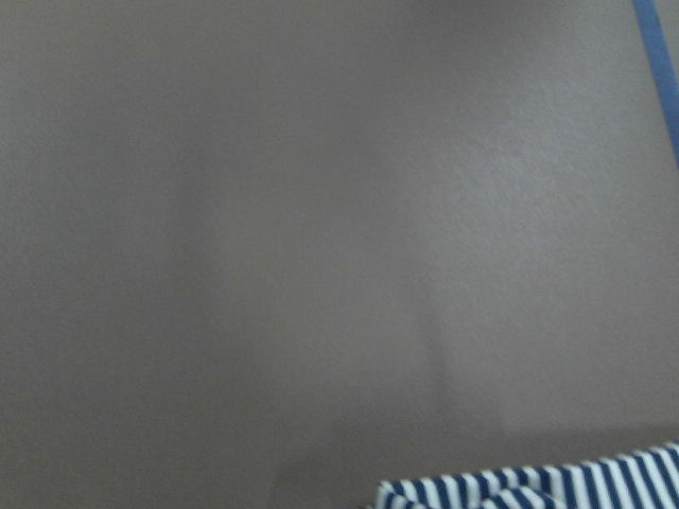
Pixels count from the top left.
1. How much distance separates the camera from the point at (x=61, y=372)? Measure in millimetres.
173 mm
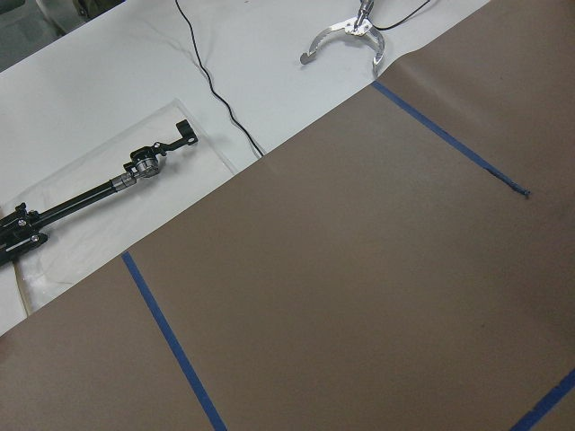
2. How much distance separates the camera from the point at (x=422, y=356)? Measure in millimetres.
402 mm
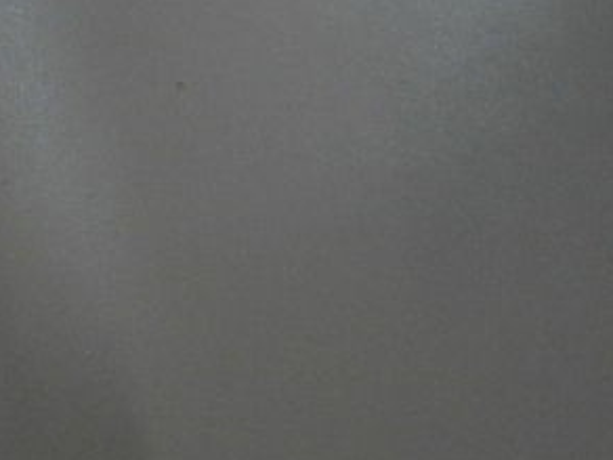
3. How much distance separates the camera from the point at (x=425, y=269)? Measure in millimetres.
295 mm
